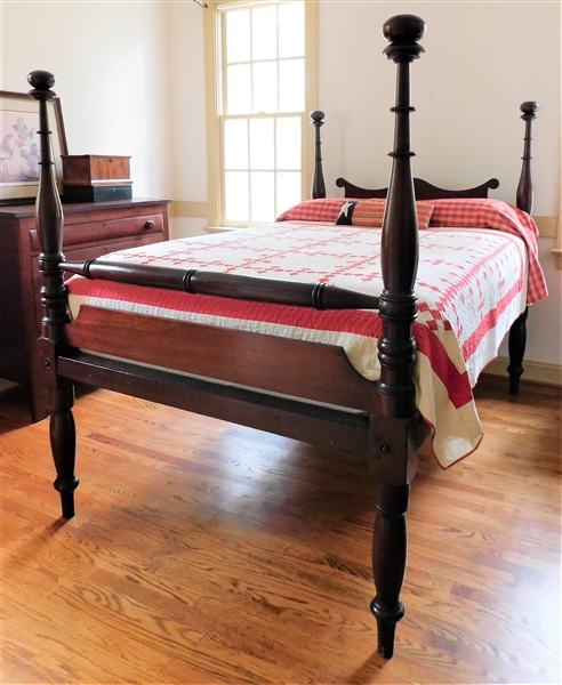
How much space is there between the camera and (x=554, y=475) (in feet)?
7.82

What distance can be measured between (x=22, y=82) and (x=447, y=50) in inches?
90.1

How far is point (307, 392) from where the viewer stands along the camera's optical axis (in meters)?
1.53

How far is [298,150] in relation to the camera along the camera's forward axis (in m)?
4.01

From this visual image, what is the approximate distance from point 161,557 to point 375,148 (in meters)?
2.73

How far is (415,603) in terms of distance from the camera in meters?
1.70

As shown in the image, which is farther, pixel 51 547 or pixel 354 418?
pixel 51 547

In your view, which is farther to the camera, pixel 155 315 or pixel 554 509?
pixel 554 509

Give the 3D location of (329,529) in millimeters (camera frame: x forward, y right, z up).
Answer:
(2051, 163, -626)

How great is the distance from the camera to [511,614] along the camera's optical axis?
1647 mm

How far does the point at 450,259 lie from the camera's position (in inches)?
82.0

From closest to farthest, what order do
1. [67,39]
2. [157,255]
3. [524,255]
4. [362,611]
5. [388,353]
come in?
[388,353]
[362,611]
[157,255]
[524,255]
[67,39]

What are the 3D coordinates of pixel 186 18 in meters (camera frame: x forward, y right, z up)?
(4.15, -0.64, 2.20)

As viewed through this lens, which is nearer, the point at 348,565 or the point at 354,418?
the point at 354,418

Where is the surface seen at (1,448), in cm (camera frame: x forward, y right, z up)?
(264, -121, -46)

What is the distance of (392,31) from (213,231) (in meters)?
3.25

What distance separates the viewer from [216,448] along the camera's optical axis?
264 cm

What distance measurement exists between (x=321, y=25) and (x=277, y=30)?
14.3 inches

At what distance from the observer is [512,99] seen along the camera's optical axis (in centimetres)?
327

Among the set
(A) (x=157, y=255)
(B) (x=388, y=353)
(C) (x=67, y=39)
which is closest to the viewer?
(B) (x=388, y=353)

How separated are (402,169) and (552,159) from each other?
2.36m

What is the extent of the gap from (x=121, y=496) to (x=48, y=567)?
0.43 m

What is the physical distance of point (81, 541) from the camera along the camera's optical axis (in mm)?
1991
